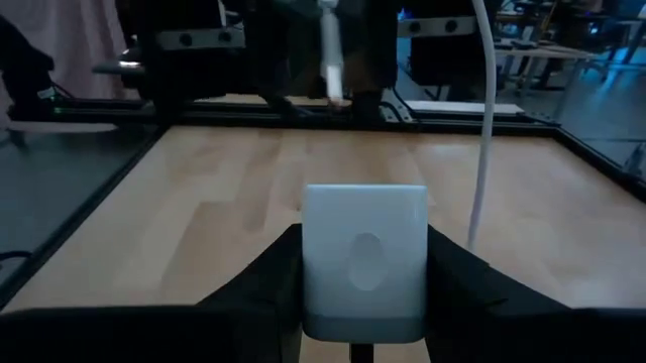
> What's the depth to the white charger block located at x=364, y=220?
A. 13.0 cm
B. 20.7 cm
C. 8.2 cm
C
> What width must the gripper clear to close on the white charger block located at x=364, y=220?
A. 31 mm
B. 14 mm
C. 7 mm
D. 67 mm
A
